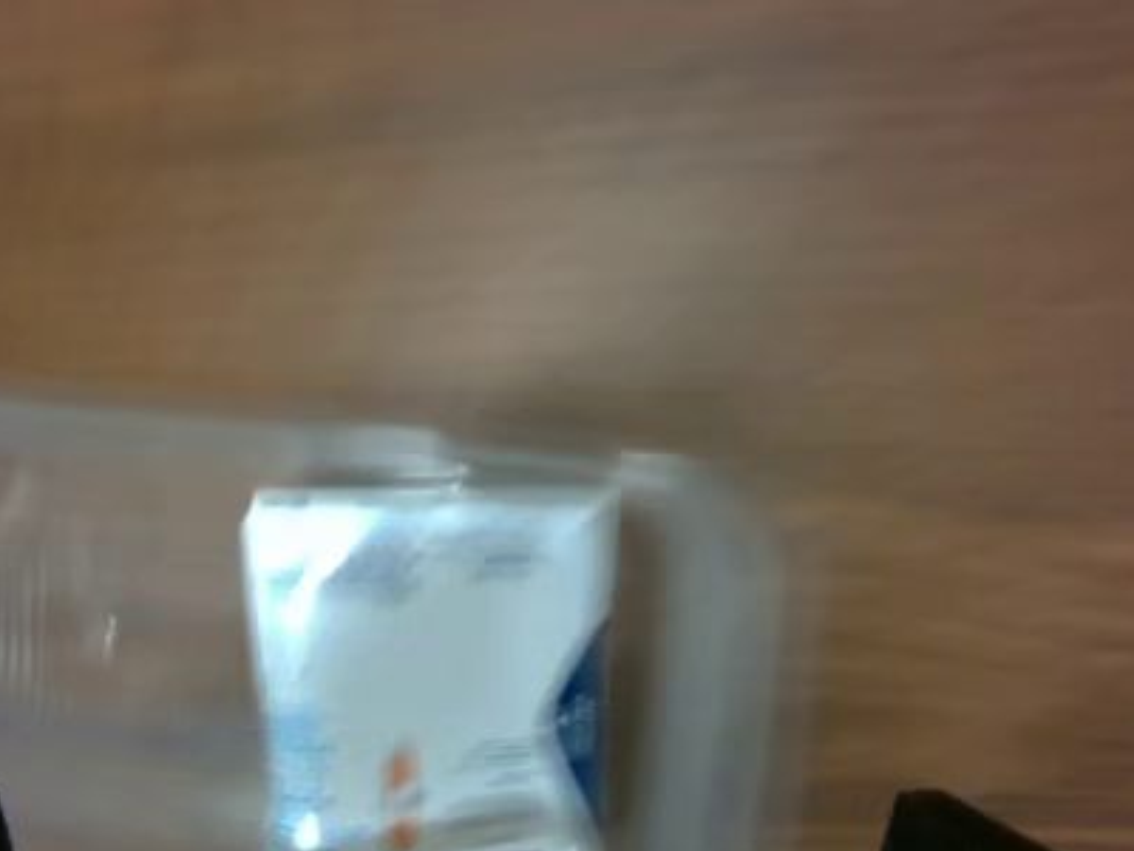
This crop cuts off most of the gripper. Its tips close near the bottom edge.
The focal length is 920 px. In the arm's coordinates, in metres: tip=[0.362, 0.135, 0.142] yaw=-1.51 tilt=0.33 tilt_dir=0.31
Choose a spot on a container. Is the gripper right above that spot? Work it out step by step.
Container: at (1, 614)
Spot straight below the gripper: (473, 630)
Error right in the picture ≈ -0.141 m
Error up in the picture ≈ -0.015 m
Picture right, in the arm's axes = (cos(yaw), sin(yaw)) = (cos(-1.51), sin(-1.51)) = (0.061, -0.998)
Picture up, in the arm's axes = (-sin(yaw), cos(yaw)) = (0.998, 0.061)
Move = error right * picture right + error up * picture up = -0.141 * (0.061, -0.998) + (-0.015) * (0.998, 0.061) = (-0.024, 0.140) m
Target = tip + move = (0.362, 0.135) + (-0.024, 0.140) = (0.338, 0.275) m
Length of the move = sqrt((-0.024)^2 + 0.140^2) = 0.142 m
Lined up (within 0.02 m)? 0.142 >= 0.02, so no
